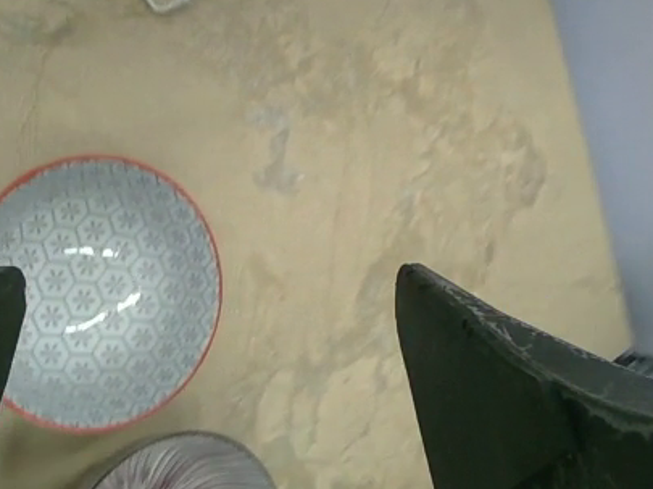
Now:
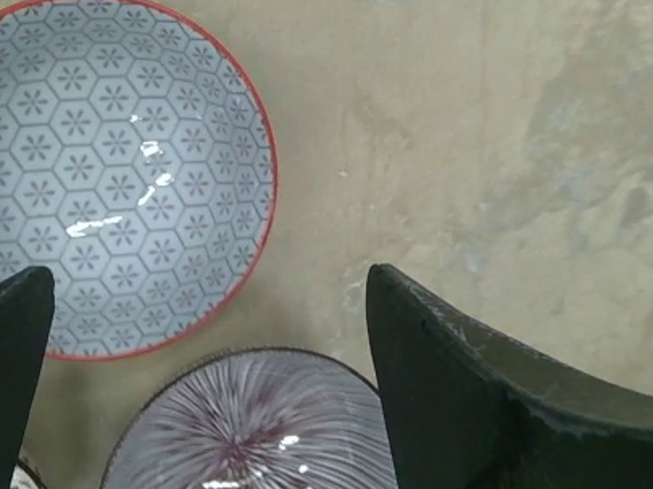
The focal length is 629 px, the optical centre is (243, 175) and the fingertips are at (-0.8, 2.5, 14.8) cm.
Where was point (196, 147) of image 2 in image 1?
[149, 276]
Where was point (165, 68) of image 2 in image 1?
[142, 215]
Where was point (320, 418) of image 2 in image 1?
out of view
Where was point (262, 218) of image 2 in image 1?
[206, 334]
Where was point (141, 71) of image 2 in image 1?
[122, 215]
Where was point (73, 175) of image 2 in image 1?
[50, 285]
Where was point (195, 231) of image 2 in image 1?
[141, 340]
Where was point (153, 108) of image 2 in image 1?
[122, 243]
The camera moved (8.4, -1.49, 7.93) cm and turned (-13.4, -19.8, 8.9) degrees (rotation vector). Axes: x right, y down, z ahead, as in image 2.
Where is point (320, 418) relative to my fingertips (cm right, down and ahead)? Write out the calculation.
Same point in image 1: out of view, so can't triangulate
Depth ≈ 24.5 cm
Right of the camera = (x − centre x) × depth / focal length = (320 − 243) × 24.5 / 629 = 3.0 cm
Down from the camera = (y − centre y) × depth / focal length = (418 − 175) × 24.5 / 629 = 9.5 cm
From the fingertips = (right, down, depth) − fingertips = (3.0, 9.5, 24.5) − (-0.8, 2.5, 14.8) = (3.8, 7.0, 9.7) cm
Would the fingertips close on that exact spot? no
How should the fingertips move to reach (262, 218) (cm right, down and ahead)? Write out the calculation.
Same point in image 1: (206, 334)
Lens distortion: small
Corrected for the turn = (206, 334) rotated by (13.4, 19.8, -8.9) degrees = (441, 173)
Shift in x = 441 − 262 = 179 px
Pixels from centre = 441 − 243 = 198 px
Depth = (focal length × move right − pixels from centre × move ahead) / shift = (629 × 8.4 − 198 × 7.93) / 179 = (5283.6 − 1570.14) / 179 = 3713.46 / 179 = 20.7 cm
Right of the camera = (x − centre x) × depth / focal length = (262 − 243) × 20.7 / 629 = 0.6 cm
Down from the camera = (y − centre y) × depth / focal length = (218 − 175) × 20.7 / 629 = 1.4 cm
From the fingertips = (right, down, depth) − fingertips = (0.6, 1.4, 20.7) − (-0.8, 2.5, 14.8) = (1.4, -1.1, 5.9) cm
Would the fingertips close on that exact spot? no
